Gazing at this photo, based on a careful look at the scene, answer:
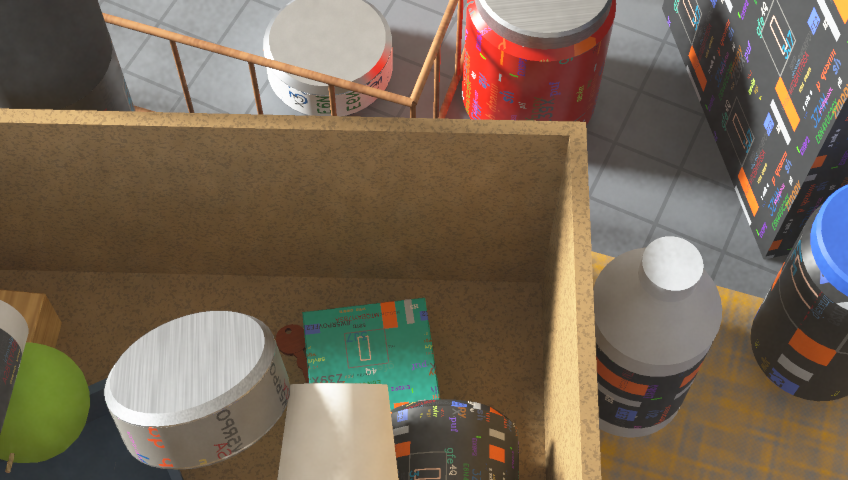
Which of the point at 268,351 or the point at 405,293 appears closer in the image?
the point at 268,351

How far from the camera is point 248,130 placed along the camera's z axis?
656mm

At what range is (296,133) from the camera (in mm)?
657

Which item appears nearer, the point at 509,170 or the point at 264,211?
the point at 509,170

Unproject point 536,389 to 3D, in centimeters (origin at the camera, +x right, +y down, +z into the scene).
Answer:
(6.7, 8.9, 76.6)

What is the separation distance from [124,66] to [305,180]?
0.807 ft

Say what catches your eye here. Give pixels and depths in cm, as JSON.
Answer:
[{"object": "bottle", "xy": [651, 334], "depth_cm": 65.2}]

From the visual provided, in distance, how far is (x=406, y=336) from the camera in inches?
29.45

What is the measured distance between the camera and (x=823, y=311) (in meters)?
0.675

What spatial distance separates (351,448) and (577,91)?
298mm

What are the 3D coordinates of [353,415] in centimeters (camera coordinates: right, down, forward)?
(-3.3, 8.3, 61.2)

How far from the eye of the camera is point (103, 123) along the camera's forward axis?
65.4 centimetres

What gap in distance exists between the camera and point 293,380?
30.23 inches

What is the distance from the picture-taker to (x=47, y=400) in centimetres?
66.0

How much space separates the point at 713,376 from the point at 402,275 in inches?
7.77

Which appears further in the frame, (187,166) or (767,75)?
(767,75)

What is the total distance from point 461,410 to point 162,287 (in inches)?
8.88

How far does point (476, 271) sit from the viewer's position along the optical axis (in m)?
0.789
